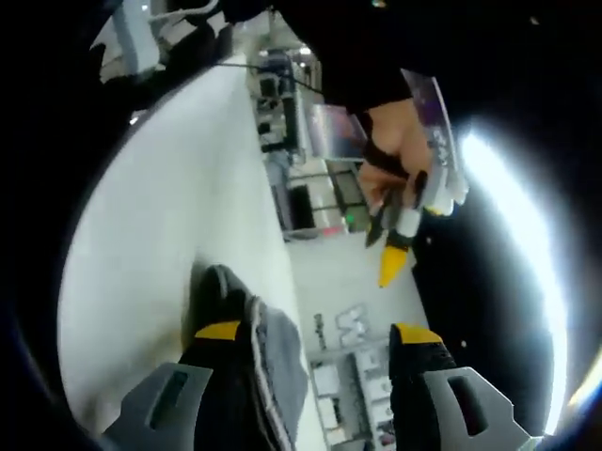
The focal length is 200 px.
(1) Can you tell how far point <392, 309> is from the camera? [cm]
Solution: 290.8 cm
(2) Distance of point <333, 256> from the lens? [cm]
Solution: 329.2 cm
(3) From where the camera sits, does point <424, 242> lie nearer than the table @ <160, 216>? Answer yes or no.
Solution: No
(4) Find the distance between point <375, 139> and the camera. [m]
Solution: 0.227 m
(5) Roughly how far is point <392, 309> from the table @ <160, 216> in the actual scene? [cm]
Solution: 337.2 cm
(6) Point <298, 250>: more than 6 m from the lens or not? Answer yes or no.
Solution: No
